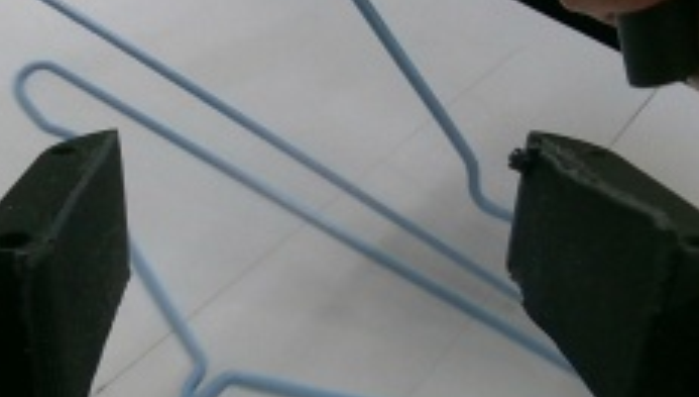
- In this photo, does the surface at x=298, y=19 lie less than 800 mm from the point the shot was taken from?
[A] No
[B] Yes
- B
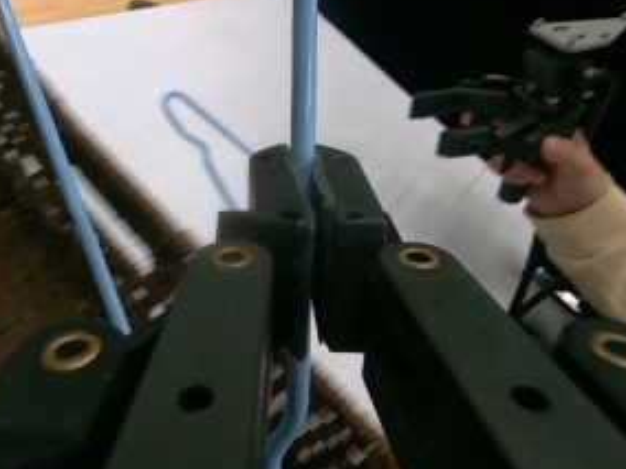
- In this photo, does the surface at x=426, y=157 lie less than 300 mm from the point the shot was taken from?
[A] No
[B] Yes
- A
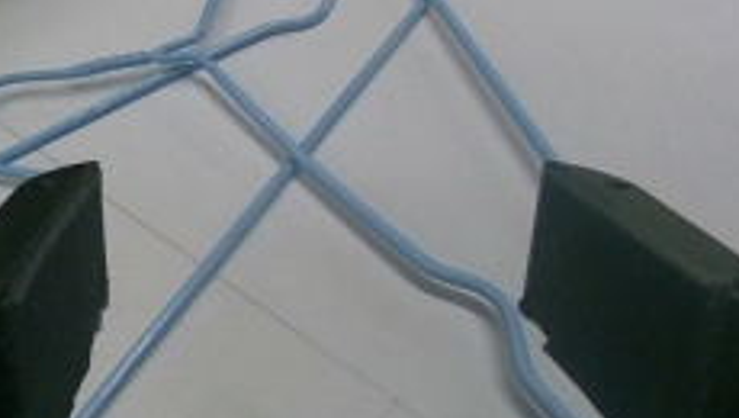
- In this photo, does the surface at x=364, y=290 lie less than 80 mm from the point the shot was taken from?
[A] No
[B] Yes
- A
